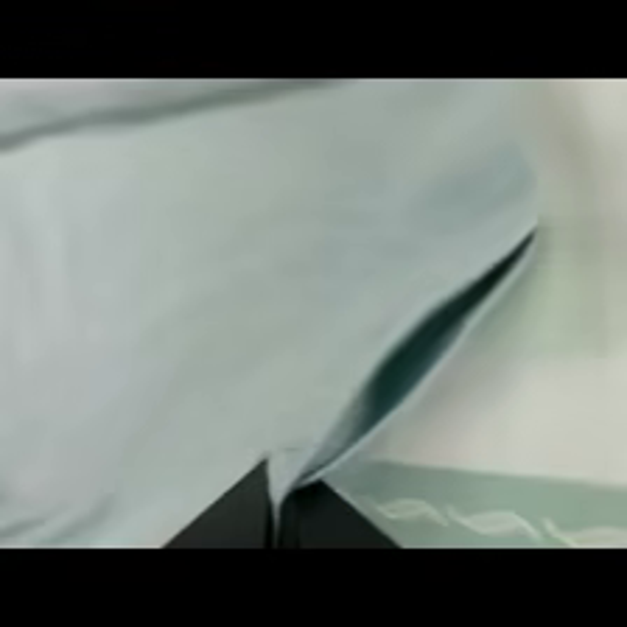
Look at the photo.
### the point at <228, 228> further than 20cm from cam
yes

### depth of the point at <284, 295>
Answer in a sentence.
The camera's distance to the point at <284, 295> comes out to 26.5cm.

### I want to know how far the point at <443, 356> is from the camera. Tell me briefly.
Measured from the camera, the point at <443, 356> is 23.3cm away.

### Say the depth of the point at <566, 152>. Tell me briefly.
The depth of the point at <566, 152> is 19.2cm.

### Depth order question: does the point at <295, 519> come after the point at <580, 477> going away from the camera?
no

